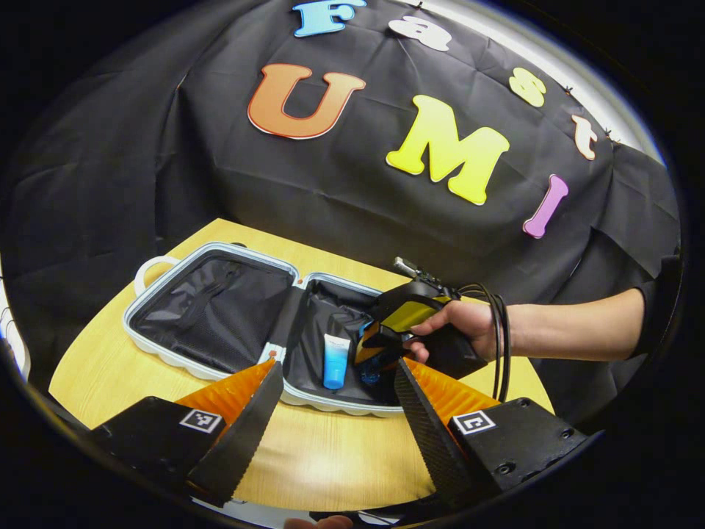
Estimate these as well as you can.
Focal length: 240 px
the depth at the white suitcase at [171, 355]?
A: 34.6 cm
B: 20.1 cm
B: 20.1 cm
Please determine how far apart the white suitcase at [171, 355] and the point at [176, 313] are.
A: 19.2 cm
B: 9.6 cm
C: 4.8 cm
B: 9.6 cm
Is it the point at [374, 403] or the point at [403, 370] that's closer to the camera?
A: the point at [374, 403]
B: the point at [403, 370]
B: the point at [403, 370]
